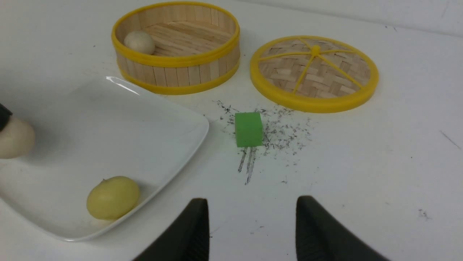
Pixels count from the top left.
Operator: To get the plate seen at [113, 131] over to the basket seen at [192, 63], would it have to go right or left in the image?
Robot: right
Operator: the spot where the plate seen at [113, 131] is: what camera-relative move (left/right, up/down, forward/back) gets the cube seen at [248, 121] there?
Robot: left 7.5 inches, down 0.5 inches, forward 1.0 inches
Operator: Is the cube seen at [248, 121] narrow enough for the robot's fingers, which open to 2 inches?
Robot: yes
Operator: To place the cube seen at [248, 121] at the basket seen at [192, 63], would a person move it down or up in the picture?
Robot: up
